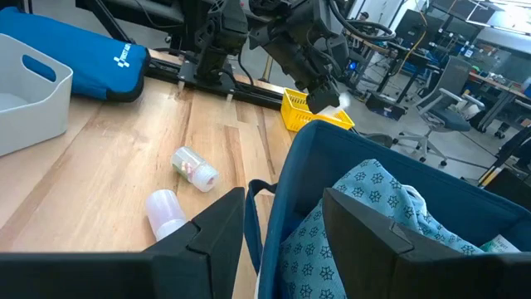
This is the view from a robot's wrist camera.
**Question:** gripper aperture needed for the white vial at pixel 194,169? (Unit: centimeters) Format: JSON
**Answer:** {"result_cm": 3.2}

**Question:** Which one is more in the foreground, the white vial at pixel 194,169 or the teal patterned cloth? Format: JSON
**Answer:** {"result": "teal patterned cloth"}

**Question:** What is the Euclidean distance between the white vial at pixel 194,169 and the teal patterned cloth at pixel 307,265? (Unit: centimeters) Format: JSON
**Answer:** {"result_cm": 18.2}

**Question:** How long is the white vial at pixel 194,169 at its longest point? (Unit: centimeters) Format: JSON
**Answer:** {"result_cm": 6.6}

